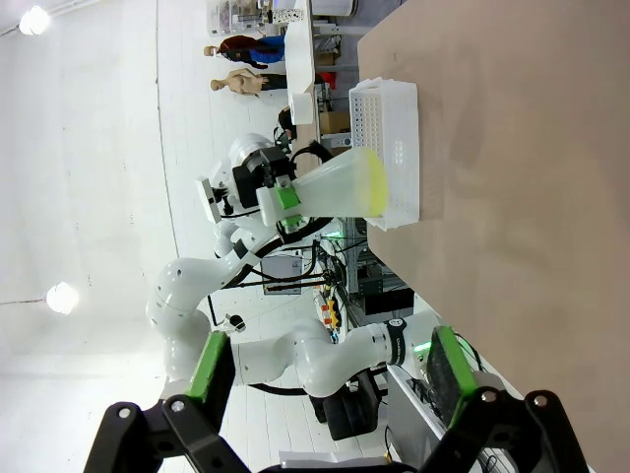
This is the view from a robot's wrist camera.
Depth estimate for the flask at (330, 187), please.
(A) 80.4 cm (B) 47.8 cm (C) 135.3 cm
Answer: B
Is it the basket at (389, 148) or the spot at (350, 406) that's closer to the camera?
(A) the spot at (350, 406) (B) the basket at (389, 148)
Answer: B
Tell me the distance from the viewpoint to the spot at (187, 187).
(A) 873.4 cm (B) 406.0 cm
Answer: B
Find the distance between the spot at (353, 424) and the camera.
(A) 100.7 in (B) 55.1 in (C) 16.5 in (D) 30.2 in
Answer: A
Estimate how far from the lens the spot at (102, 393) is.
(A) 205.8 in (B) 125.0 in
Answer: B
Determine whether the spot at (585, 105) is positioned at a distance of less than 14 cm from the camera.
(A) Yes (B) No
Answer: B
